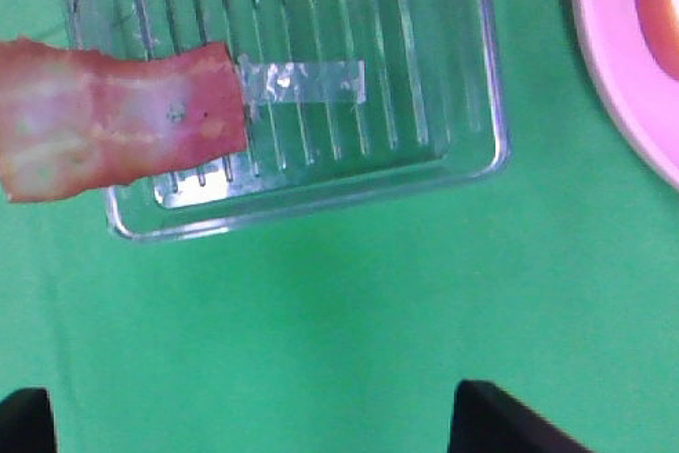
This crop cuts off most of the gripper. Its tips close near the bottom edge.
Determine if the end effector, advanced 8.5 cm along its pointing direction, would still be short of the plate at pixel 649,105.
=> Yes
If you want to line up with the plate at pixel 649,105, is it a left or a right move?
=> Right!
